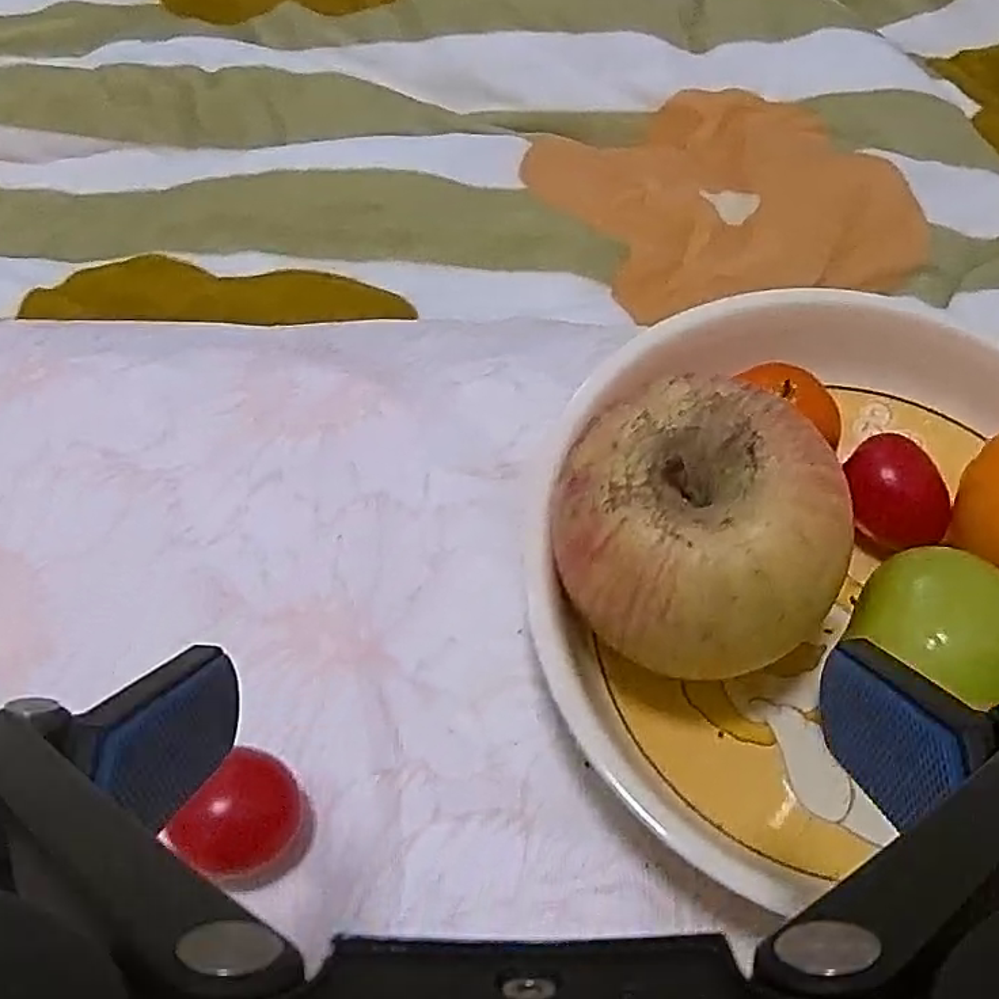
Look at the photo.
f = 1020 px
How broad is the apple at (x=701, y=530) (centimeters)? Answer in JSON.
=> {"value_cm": 7.0}
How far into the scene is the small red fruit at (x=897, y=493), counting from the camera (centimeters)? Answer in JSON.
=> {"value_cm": 27.6}
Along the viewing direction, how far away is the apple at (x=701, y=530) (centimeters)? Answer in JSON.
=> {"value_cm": 22.2}
